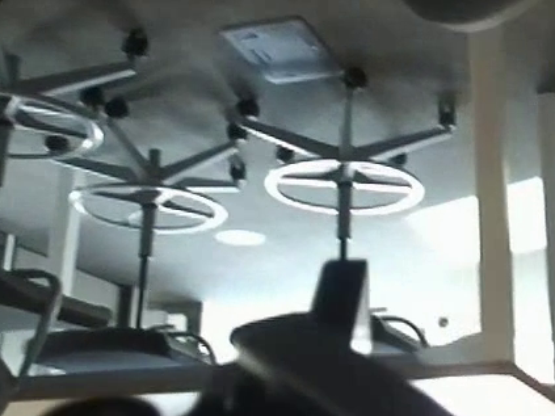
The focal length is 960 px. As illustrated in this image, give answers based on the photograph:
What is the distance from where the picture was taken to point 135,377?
2584 millimetres

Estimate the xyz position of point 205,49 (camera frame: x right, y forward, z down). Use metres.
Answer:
(-0.206, 2.918, -0.473)

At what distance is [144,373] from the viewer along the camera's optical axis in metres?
2.625

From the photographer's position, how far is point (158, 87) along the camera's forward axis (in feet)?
10.451

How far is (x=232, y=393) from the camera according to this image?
11.5cm

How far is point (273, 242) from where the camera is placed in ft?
14.615

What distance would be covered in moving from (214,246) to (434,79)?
1770mm

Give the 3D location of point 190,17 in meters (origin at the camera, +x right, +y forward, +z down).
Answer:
(-0.234, 2.750, -0.534)

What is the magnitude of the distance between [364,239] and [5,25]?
206.4cm

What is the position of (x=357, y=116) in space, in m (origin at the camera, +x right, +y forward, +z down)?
(0.282, 3.361, -0.322)

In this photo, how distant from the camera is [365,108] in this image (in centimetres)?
329.8

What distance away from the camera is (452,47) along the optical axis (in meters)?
2.864

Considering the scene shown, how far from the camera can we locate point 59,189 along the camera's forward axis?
3.714m

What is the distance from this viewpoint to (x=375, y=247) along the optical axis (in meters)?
4.508

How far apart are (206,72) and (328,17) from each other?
1.698 feet

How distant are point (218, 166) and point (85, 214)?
0.570 m
